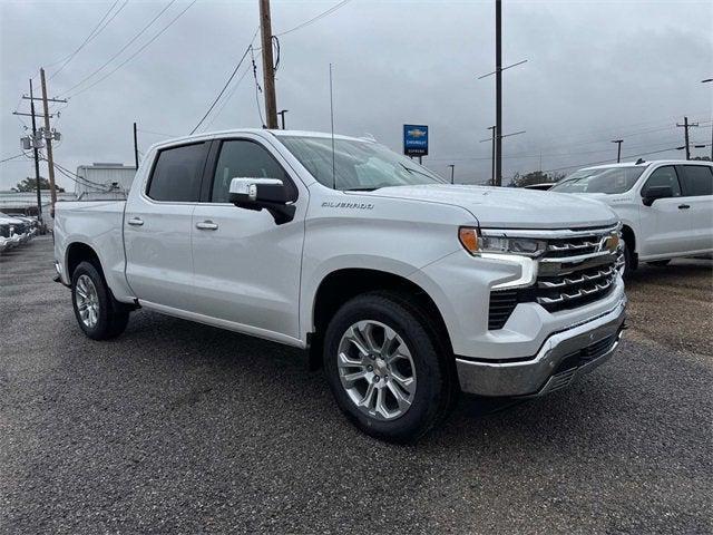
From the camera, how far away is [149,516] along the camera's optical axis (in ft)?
8.59

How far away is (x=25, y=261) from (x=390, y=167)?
14.1 meters

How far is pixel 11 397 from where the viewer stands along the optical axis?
4.17 meters

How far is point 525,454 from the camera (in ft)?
10.3

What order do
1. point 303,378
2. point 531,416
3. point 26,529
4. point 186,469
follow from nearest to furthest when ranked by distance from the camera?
1. point 26,529
2. point 186,469
3. point 531,416
4. point 303,378

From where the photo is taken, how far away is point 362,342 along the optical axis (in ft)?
10.8

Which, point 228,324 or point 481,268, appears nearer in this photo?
point 481,268

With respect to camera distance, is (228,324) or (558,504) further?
(228,324)

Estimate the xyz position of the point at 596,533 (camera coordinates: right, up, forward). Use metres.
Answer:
(1.03, -1.14, 2.44)

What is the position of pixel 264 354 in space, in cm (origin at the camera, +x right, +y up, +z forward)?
(-81, -77, 501)

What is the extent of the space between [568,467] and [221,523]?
5.85ft

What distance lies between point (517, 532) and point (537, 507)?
232mm

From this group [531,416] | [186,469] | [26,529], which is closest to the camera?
[26,529]

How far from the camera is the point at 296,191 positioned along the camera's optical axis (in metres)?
3.63

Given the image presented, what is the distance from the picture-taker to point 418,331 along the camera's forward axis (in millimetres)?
2988

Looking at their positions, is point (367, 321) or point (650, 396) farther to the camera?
point (650, 396)

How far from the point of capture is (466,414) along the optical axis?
312cm

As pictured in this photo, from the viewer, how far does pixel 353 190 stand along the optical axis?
3.66m

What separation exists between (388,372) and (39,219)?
41.9m

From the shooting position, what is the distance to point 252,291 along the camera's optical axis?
3.87m

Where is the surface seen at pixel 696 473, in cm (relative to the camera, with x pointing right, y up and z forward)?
(175, -106, 292)

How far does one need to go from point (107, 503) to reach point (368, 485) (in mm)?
1260

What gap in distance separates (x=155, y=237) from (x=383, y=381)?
2494 mm
